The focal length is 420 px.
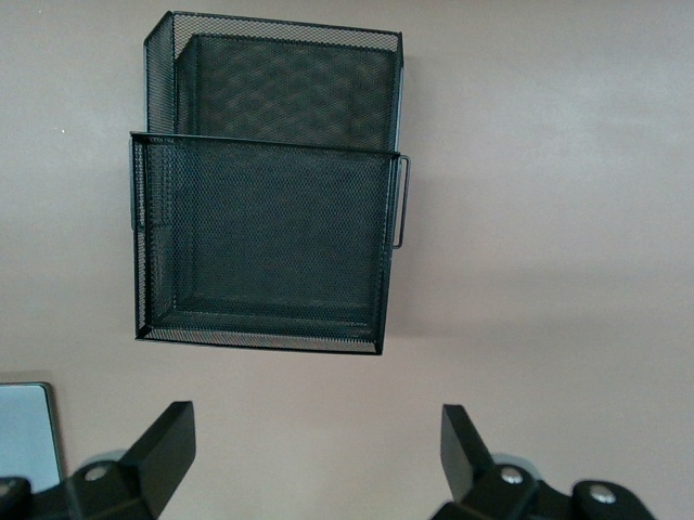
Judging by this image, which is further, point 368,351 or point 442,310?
point 442,310

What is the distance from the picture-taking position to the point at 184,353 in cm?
57.3

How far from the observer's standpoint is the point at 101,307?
0.56 metres

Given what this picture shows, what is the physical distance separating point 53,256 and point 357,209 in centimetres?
40.2

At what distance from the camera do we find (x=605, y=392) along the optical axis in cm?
59.7

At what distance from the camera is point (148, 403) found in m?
0.59

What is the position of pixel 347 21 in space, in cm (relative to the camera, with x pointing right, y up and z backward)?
(-0.3, 29.1, -50.4)

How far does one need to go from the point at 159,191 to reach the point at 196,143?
0.08 meters

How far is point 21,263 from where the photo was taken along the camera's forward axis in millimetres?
545

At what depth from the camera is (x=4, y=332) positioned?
0.56 metres

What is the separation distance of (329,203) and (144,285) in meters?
0.23

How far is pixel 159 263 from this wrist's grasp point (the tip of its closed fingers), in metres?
0.35

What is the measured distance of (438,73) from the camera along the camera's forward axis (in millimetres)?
516

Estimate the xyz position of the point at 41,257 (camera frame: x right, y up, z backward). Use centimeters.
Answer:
(-40.4, 0.6, -54.5)

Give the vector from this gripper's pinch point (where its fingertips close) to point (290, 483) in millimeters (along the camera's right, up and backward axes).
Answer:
(-77, -268, -450)

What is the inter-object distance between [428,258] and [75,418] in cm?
54.3

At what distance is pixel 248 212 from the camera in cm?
53.3

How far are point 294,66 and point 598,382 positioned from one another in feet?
1.95

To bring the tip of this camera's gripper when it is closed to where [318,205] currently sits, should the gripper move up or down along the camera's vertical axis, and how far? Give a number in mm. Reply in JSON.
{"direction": "up", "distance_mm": 131}

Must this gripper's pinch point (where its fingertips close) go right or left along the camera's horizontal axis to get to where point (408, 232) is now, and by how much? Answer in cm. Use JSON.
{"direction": "right", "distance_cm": 8.7}

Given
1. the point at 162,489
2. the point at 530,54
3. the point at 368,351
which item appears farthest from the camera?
the point at 530,54

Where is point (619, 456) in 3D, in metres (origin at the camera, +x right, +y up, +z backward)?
(0.400, -0.289, -0.615)

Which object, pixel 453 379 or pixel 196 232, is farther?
pixel 453 379

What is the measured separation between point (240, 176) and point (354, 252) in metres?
0.17

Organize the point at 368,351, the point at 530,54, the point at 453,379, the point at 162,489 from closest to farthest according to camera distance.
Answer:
the point at 162,489 < the point at 368,351 < the point at 530,54 < the point at 453,379

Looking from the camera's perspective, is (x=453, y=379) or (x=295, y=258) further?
(x=453, y=379)

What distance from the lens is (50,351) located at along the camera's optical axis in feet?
1.86
